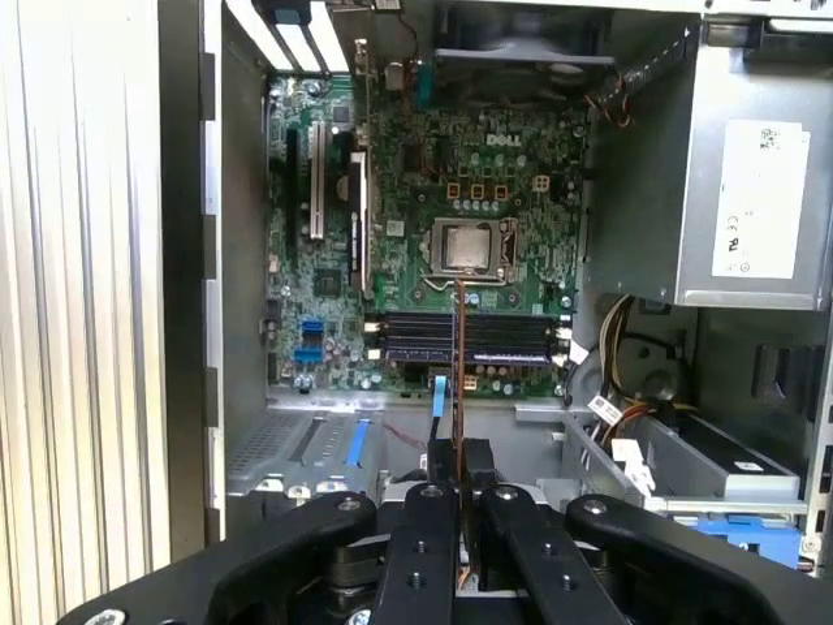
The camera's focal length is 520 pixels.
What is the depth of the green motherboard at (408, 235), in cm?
40.9
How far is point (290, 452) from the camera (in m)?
0.335
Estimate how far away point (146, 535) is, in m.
0.445
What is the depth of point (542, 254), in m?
0.406
